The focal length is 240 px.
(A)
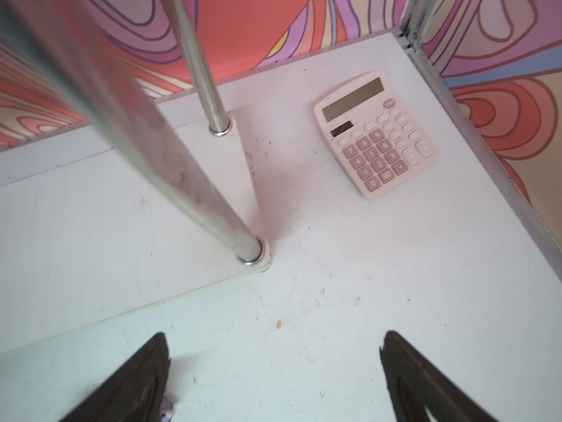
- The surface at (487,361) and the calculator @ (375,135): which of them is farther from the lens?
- the calculator @ (375,135)
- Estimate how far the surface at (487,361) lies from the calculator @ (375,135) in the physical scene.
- 27.3 centimetres
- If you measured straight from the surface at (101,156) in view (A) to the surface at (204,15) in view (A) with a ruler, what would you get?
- 25.7 centimetres
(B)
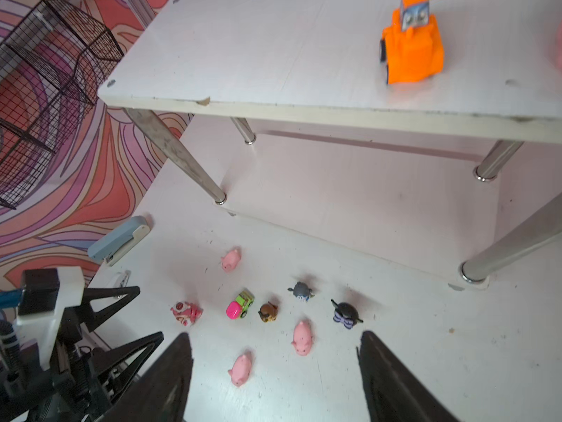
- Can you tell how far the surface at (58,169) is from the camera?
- 56.6 centimetres
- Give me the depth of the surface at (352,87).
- 17.1 centimetres
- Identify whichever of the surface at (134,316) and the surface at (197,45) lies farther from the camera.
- the surface at (134,316)
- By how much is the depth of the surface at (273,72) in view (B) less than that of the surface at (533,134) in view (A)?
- 10.8 centimetres
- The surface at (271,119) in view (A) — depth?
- 38.9 centimetres
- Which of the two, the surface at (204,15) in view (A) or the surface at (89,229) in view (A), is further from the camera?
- the surface at (204,15) in view (A)
